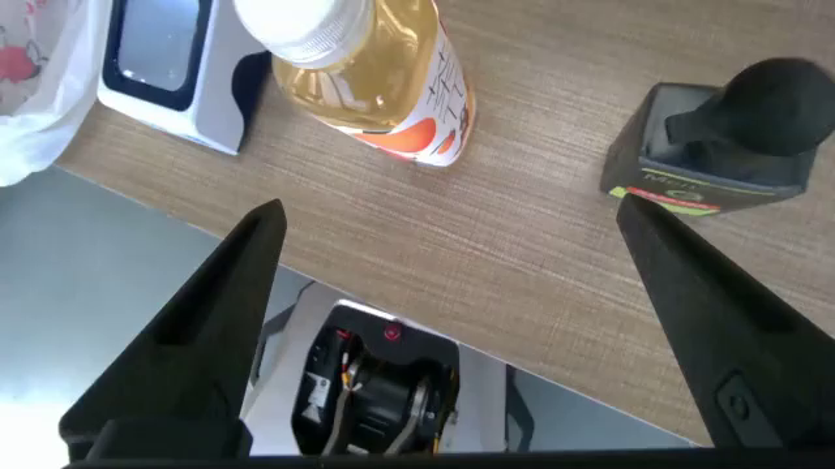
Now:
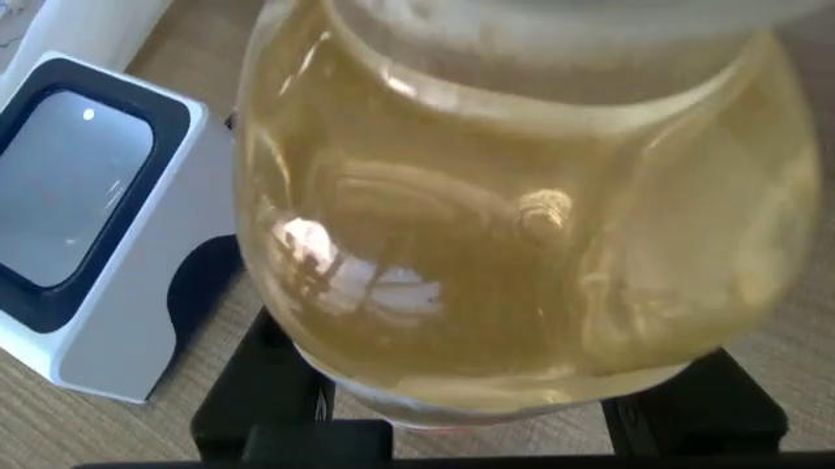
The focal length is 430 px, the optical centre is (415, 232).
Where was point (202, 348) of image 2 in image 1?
[258, 125]
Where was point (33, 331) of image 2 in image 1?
[177, 110]
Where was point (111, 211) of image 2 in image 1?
[191, 45]
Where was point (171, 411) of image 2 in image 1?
[253, 158]
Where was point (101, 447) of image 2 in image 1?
[223, 181]
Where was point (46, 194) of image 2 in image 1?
[155, 43]
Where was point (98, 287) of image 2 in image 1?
[199, 83]
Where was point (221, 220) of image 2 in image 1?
[247, 43]
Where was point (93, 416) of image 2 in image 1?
[214, 168]
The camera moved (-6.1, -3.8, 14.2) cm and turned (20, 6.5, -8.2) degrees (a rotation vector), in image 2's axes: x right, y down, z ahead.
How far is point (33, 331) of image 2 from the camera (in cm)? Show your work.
In image 1: (177, 110)
Lens distortion: small
Corrected for the turn = (177, 110) rotated by (-20, -6.5, 8.2) degrees = (133, 223)
Parallax in y = 223 − 331 = -108 px
Pixels from centre = 223 − 232 = -9 px
Depth = (focal length × move down − pixels from centre × move ahead) / parallax = (430 × (-3.8) − (-9) × 14.2) / (-108) = (-1634 − (-127.8)) / (-108) = -1506.2 / (-108) = 13.9 cm
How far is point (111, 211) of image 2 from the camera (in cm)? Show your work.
In image 1: (191, 45)
Lens distortion: small
Corrected for the turn = (191, 45) rotated by (-20, -6.5, 8.2) degrees = (169, 168)
Parallax in x = 169 − 111 = 58 px
Pixels from centre = 169 − 415 = -246 px
Depth = (focal length × move right − pixels from centre × move ahead) / parallax = (430 × (-6.1) − (-246) × 14.2) / 58 = (-2623 − (-3493.2)) / 58 = 870.2 / 58 = 15.0 cm
